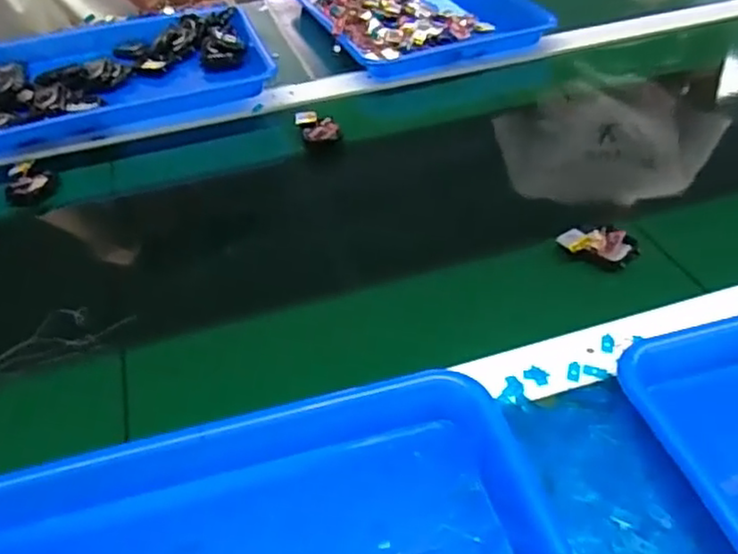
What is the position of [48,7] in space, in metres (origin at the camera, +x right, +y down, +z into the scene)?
(-0.445, -0.374, 0.922)

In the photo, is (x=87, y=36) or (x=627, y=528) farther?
(x=87, y=36)

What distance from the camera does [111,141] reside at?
0.68 meters

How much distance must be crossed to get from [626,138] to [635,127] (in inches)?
1.35

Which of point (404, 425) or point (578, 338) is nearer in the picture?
point (404, 425)

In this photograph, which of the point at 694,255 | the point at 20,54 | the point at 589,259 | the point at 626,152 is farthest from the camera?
the point at 626,152

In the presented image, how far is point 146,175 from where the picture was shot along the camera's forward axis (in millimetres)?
682

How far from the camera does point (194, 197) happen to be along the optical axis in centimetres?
111.8

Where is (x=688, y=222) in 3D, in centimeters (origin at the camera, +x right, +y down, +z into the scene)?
(43.1, -7.4, 91.0)

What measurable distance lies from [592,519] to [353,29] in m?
0.62

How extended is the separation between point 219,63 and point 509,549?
59.8 centimetres

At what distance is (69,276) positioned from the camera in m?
1.05

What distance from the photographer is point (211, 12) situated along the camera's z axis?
31.47 inches

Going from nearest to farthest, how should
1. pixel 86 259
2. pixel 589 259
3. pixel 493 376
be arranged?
pixel 493 376, pixel 589 259, pixel 86 259

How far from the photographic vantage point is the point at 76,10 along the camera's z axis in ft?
2.96

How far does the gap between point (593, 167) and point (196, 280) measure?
2.813 ft

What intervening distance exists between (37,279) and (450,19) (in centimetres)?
70.8

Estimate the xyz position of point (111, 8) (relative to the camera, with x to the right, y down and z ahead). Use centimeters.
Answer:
(-35.6, -37.1, 92.2)

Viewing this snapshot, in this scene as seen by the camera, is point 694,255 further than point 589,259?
Yes

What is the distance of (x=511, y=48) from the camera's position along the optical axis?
30.36 inches

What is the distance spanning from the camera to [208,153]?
0.71 m

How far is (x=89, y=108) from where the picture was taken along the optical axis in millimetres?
656

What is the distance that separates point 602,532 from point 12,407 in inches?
18.09
